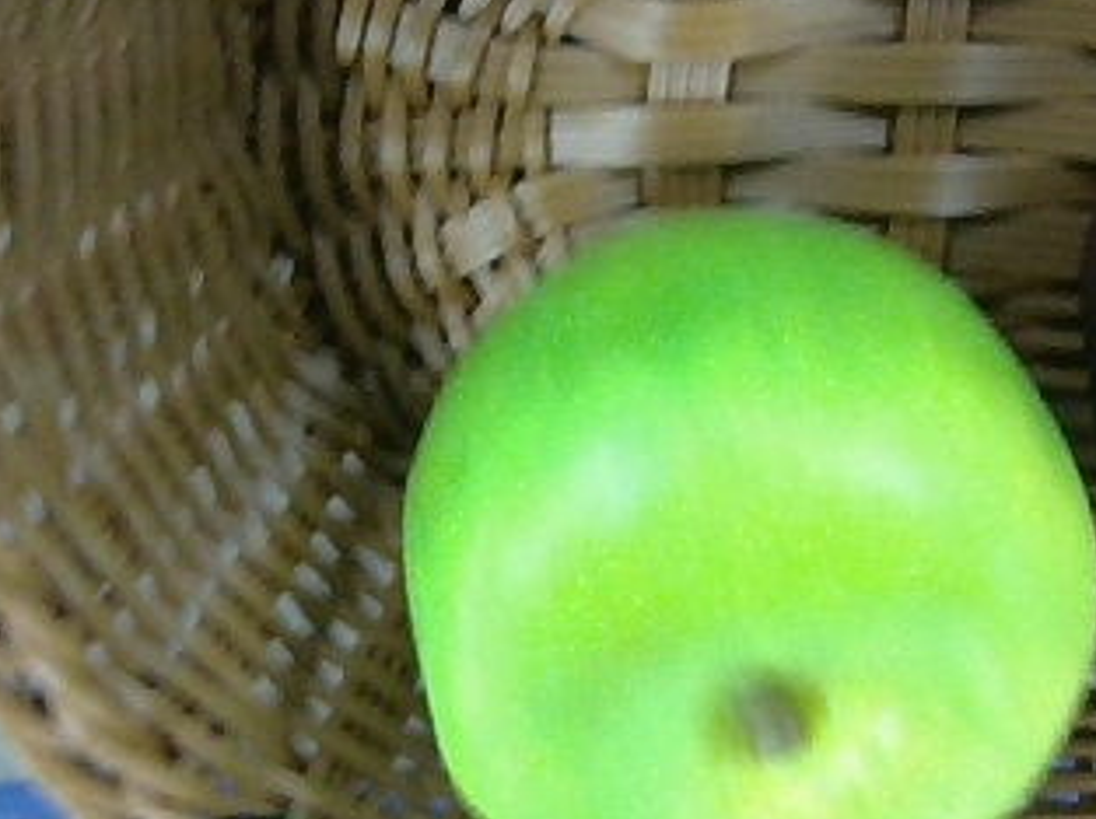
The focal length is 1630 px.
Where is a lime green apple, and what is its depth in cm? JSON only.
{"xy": [754, 558], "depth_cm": 16.6}
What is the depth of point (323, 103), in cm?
22.4
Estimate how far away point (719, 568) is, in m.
0.166
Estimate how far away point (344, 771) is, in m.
0.211
